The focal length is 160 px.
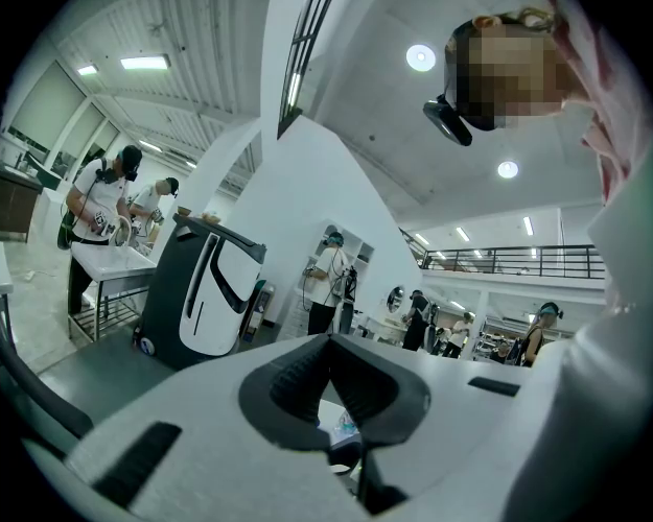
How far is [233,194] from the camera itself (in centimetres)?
390.8

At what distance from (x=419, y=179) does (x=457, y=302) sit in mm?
4936

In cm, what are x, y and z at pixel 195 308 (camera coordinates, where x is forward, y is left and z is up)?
(76.5, 77.7, -28.7)

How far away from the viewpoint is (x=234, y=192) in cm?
393.1

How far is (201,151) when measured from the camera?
265.7 cm

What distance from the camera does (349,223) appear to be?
8.318 feet

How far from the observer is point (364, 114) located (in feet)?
11.57

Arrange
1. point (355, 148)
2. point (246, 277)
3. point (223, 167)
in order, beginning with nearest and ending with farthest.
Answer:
point (246, 277) < point (223, 167) < point (355, 148)

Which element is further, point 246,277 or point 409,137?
point 409,137

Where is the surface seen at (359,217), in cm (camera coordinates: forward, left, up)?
(261.0, -57.1, 74.1)

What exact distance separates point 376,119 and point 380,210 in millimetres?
3304

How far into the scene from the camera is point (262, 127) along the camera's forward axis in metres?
1.47

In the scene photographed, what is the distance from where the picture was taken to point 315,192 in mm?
2362

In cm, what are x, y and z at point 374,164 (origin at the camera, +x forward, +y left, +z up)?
(515.9, -177.9, 357.6)

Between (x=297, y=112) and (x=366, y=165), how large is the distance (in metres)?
3.71

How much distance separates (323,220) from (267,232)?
836 mm

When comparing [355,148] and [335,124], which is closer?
[335,124]

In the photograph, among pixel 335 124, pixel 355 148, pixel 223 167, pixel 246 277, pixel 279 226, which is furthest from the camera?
pixel 355 148

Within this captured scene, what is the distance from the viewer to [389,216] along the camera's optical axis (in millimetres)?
2857

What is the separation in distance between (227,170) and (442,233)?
785.9 centimetres

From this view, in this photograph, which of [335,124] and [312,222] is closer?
[312,222]

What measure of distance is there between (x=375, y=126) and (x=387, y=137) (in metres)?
0.50

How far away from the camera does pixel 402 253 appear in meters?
3.00
